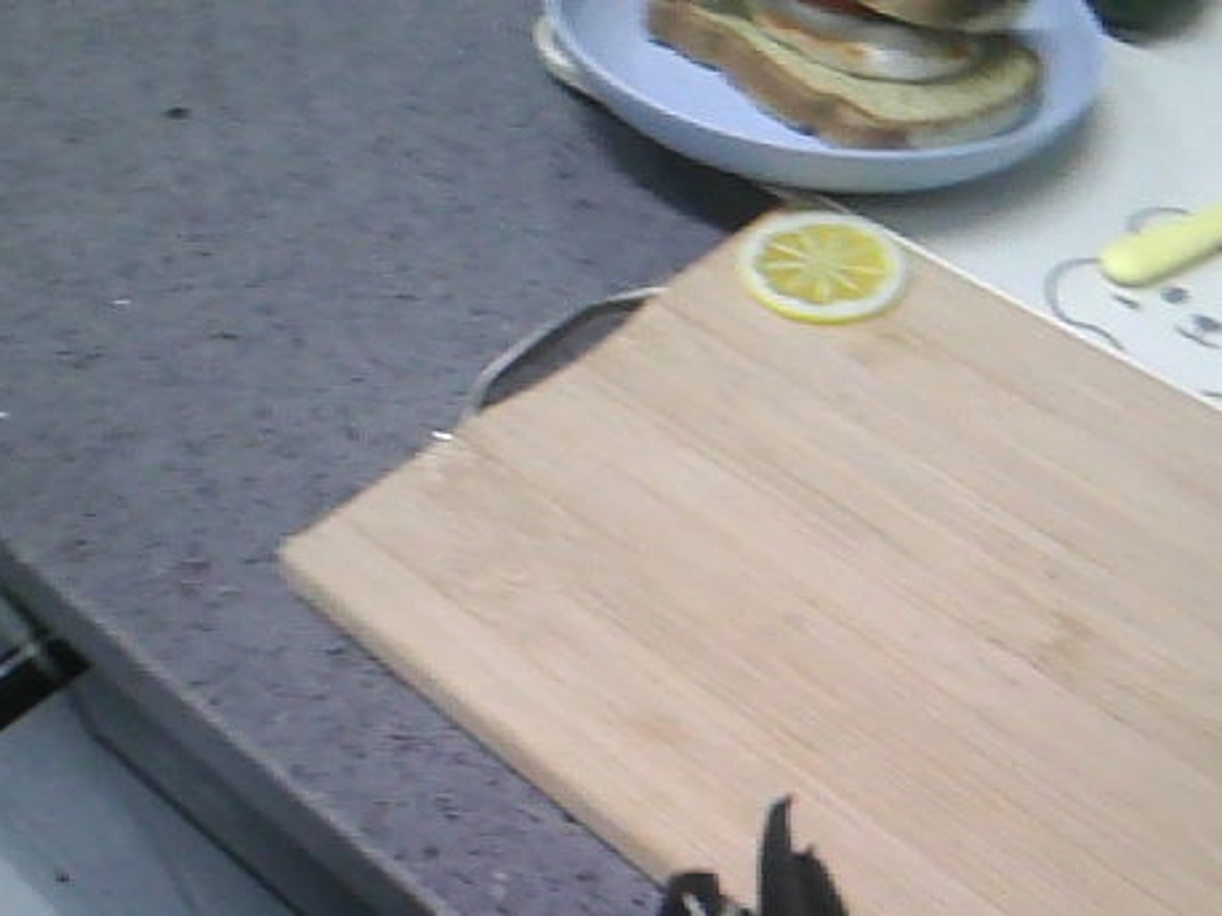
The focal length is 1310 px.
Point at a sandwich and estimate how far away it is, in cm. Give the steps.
Pixel: (861, 73)
Edge pixels: (725, 74), (1039, 74)
Size in the image = 1039 - 725 = 314 px
Real size: about 12.4 cm
Distance = focal length * real size / size in the image = 1310 * 12.4 / 314 = 51.7 cm
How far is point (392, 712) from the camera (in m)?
0.356
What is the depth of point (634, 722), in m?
0.341
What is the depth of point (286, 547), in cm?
37.3
